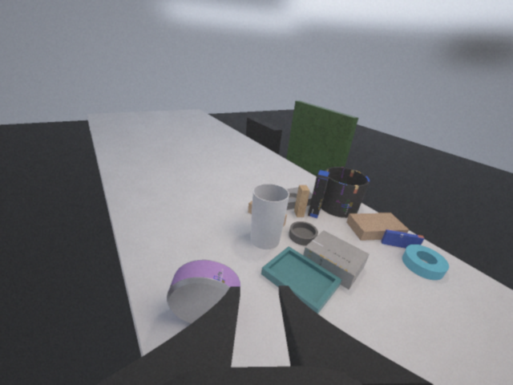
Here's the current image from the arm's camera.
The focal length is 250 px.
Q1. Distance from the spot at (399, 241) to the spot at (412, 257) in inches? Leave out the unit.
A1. 1.9

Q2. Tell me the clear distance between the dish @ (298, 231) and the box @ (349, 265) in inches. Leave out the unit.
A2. 0.3

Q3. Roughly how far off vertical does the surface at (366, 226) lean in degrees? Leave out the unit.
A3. 89

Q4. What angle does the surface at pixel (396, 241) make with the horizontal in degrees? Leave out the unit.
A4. 90

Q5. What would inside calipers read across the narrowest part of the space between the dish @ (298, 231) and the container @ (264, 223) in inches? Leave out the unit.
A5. 0.8

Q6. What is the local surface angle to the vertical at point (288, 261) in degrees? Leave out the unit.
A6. 90

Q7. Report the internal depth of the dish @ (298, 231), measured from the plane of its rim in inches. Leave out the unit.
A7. 0.5

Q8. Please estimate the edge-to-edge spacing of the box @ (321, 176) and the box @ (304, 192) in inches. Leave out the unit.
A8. 0.4

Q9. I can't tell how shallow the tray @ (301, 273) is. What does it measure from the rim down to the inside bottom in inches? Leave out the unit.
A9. 0.3

